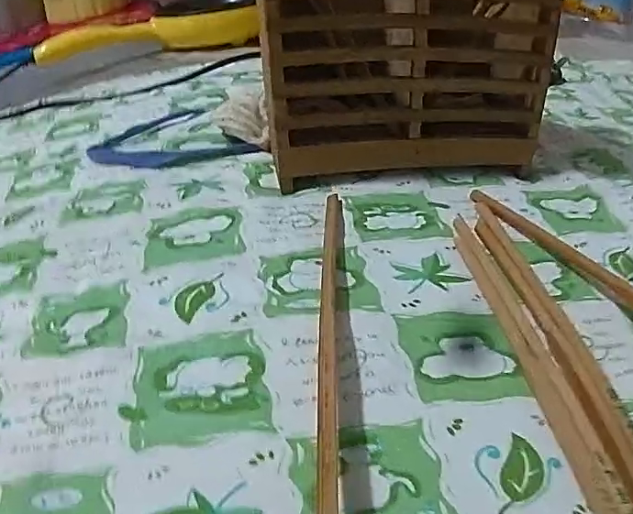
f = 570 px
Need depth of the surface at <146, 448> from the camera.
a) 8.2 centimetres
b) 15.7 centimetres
b)
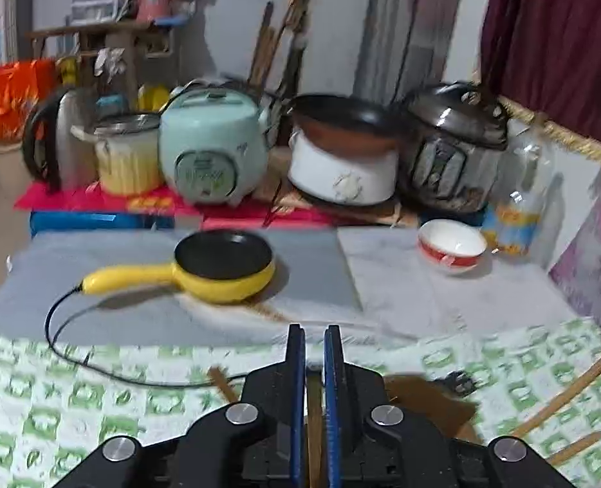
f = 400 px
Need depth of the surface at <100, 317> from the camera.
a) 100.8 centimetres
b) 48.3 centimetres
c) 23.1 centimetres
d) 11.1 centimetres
b)
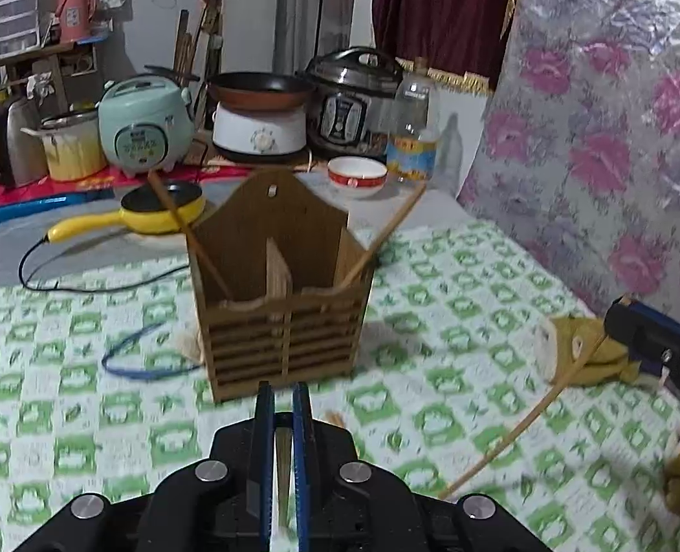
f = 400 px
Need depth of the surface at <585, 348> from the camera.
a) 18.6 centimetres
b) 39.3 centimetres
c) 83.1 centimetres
b)
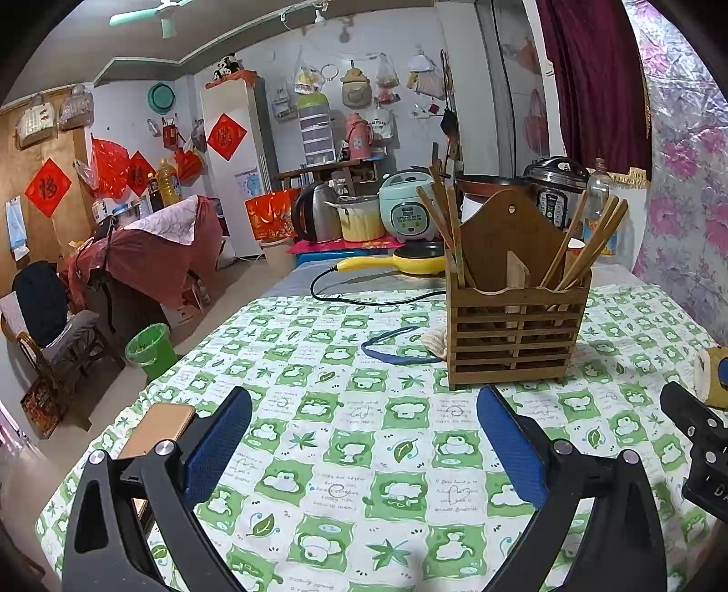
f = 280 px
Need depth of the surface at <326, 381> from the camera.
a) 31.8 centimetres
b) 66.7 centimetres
a)
